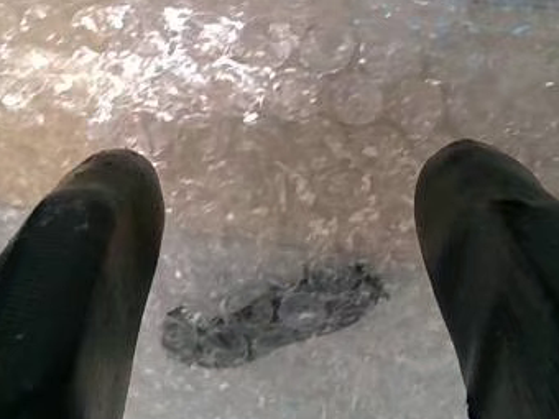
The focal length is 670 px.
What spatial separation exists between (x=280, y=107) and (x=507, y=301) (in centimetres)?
5.7

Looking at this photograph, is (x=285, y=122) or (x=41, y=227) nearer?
(x=41, y=227)

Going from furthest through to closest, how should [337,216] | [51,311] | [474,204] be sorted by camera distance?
[337,216] > [474,204] > [51,311]

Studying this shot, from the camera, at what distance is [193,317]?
13.6 cm

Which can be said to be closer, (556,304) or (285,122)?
(556,304)

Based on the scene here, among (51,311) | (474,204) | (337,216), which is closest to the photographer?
(51,311)

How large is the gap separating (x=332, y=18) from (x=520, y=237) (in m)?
0.056

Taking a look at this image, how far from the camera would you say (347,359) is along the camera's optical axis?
144 mm

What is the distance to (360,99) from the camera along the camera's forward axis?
0.382ft

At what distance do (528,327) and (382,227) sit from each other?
0.185 ft

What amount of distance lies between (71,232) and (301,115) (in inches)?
2.10

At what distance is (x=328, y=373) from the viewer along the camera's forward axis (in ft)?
0.480

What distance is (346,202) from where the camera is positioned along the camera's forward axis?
124mm

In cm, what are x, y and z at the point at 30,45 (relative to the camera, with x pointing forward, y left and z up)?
(12.0, 4.6, 3.1)

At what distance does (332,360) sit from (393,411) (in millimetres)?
21

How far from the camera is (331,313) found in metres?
0.135

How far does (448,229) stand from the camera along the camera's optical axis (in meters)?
0.100

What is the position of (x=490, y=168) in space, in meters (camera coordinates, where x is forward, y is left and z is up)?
(0.103, -0.032, 0.006)

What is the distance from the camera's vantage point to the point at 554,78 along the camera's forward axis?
114 millimetres

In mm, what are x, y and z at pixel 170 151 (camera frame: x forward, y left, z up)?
(122, 20, 11)

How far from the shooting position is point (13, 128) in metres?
0.124

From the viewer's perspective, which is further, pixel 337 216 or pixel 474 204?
pixel 337 216
